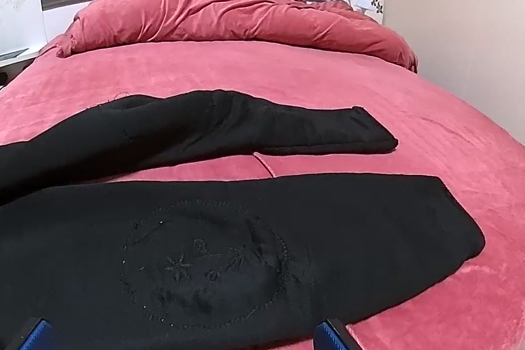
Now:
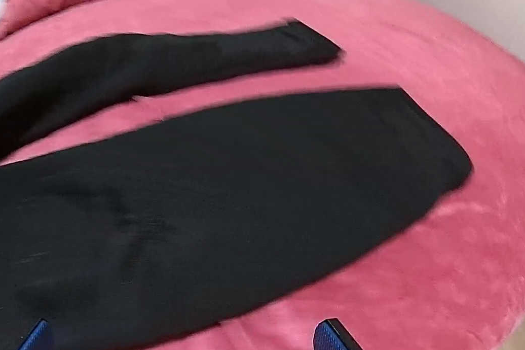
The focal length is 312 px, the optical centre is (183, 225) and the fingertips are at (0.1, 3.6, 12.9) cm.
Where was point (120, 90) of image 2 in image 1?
[239, 143]
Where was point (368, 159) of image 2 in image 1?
[418, 230]
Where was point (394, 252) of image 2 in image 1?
[431, 293]
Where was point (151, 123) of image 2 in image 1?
[267, 177]
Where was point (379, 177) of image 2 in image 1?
[425, 244]
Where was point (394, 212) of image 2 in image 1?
[428, 272]
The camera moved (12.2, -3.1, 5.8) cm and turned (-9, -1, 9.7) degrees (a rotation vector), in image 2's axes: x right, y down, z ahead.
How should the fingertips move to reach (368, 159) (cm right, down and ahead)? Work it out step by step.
In image 1: (418, 230)
Lens distortion: too large to triangulate
Depth ≈ 21.8 cm
Right of the camera ≈ 15.1 cm
Down from the camera ≈ -5.4 cm
From the fingertips = (right, down, depth) - fingertips = (15.1, -5.4, 21.8) - (0.1, 3.6, 12.9) = (15.0, -9.0, 8.9) cm
Is that point where the fingertips would close? no
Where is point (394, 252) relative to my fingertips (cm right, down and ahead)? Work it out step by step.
In image 1: (431, 293)
Lens distortion: too large to triangulate
Depth ≈ 18.0 cm
Right of the camera ≈ 14.6 cm
Down from the camera ≈ 1.9 cm
From the fingertips = (right, down, depth) - fingertips = (14.6, 1.9, 18.0) - (0.1, 3.6, 12.9) = (14.5, -1.7, 5.1) cm
Is that point where the fingertips would close? no
